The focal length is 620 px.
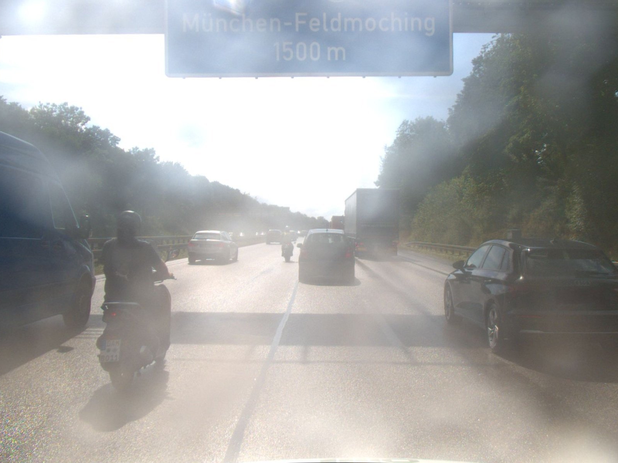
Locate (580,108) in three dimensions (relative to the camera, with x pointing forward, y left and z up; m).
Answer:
(25.95, -11.53, 4.98)

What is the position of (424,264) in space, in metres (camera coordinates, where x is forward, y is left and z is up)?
(30.44, -5.68, -1.52)

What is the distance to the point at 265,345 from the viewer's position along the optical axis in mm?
8468

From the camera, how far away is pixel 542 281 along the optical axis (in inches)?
282

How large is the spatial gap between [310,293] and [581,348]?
27.2 feet

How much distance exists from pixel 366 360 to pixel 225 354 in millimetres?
1787

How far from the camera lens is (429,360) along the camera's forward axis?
24.6ft

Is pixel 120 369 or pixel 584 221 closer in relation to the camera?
pixel 120 369

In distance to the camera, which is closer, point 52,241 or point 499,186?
point 52,241

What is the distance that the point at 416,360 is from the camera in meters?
7.36

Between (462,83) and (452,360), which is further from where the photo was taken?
(462,83)

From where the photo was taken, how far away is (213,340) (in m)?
8.73

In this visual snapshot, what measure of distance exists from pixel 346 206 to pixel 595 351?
29325 millimetres

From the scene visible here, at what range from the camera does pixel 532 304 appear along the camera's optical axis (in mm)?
7157

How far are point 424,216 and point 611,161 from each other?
4145cm

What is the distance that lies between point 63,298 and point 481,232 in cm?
4025

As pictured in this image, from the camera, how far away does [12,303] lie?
23.5 feet

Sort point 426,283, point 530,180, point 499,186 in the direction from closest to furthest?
point 426,283
point 530,180
point 499,186

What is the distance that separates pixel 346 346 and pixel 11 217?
174 inches

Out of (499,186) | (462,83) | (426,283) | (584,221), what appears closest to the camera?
(462,83)

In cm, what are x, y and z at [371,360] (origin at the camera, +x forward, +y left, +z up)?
(739, -74, -146)

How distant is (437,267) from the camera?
26775 mm

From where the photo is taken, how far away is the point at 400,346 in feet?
27.5
